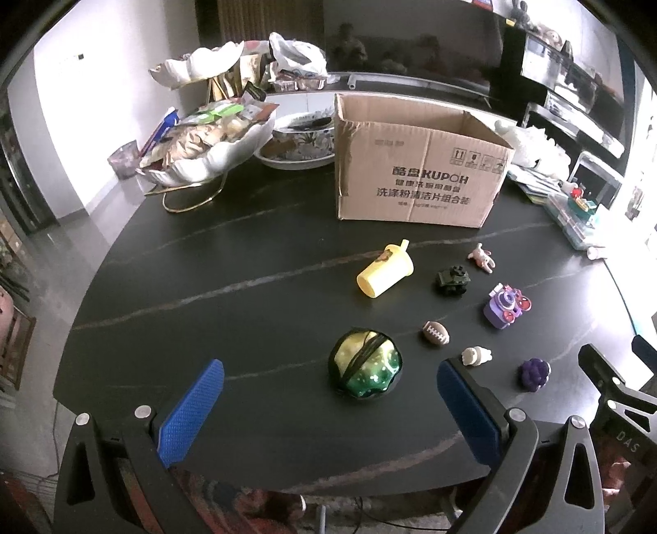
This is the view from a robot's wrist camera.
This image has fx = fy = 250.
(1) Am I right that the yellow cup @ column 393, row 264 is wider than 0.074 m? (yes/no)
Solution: no
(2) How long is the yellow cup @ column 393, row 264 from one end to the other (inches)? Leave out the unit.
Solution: 2.5
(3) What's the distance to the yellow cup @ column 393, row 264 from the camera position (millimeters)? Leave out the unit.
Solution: 266
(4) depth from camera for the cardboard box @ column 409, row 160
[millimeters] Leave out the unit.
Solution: 263
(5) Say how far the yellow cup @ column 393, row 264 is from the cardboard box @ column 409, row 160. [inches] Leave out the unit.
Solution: 5.0
